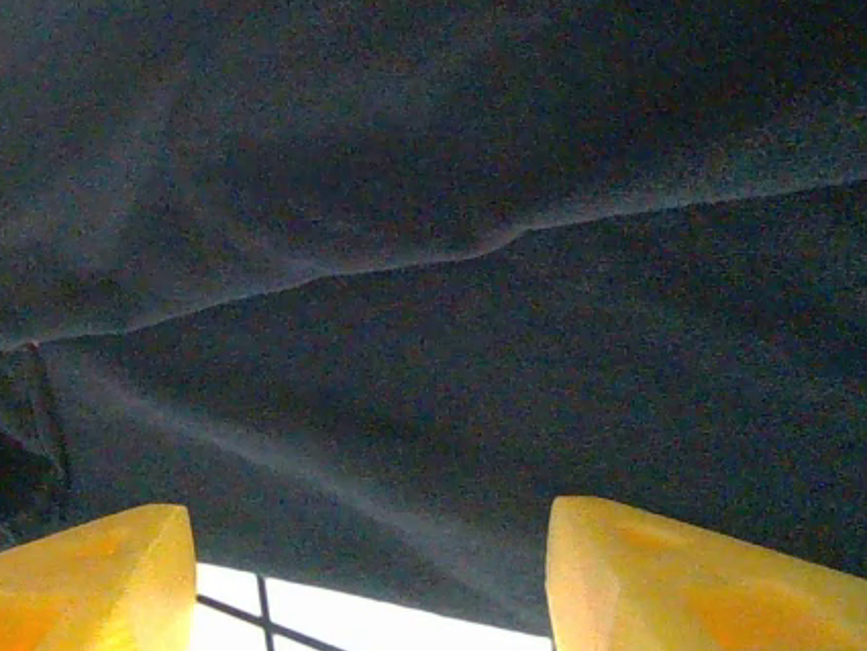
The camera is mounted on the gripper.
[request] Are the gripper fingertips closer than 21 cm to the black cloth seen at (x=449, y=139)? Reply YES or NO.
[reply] YES
